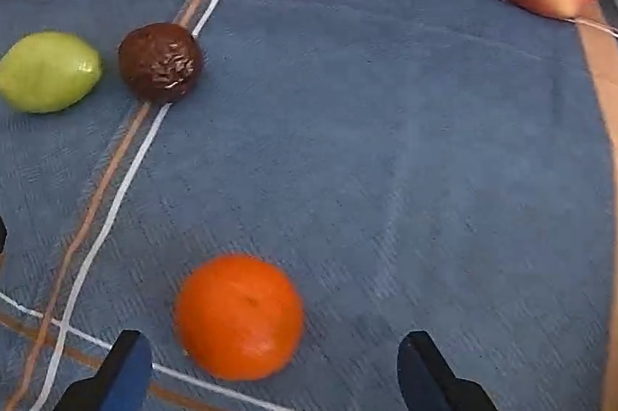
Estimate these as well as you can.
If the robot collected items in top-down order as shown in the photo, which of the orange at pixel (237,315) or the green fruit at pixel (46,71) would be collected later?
The orange.

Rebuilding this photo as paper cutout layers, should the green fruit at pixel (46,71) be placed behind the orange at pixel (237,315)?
Yes.

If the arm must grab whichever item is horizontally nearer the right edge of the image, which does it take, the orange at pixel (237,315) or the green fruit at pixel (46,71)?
The orange.

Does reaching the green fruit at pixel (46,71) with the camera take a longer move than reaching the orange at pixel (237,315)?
Yes.

